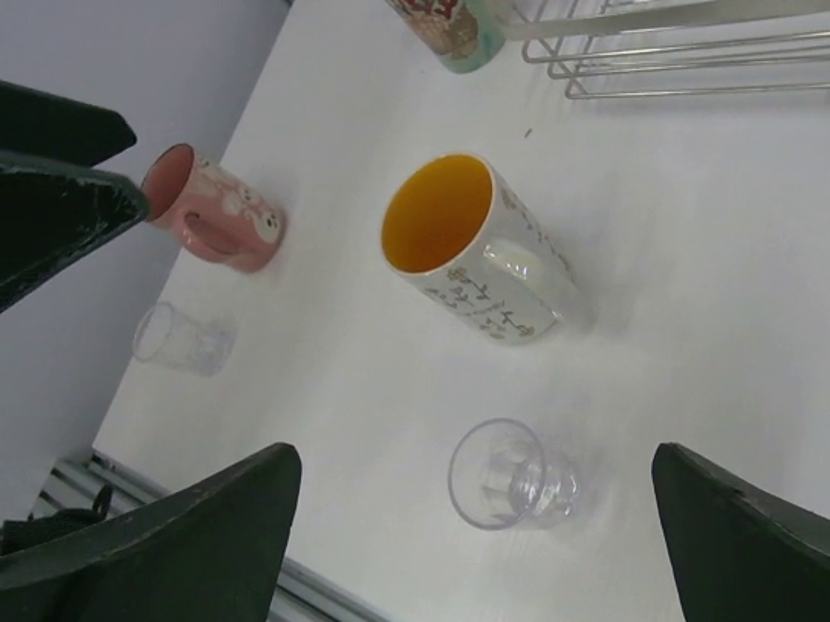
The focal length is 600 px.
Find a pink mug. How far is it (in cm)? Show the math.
Pixel: (216, 214)
Edges: (187, 247), (235, 177)
Apparent size = sqrt((235 - 187)^2 + (247 - 177)^2) = 85 px
Actual size: about 8.7 cm
Distance = focal length * actual size / apparent size = 600 * 8.7 / 85 = 61.4 cm
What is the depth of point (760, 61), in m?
0.412
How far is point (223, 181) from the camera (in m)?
0.586
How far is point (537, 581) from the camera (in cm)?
37.7
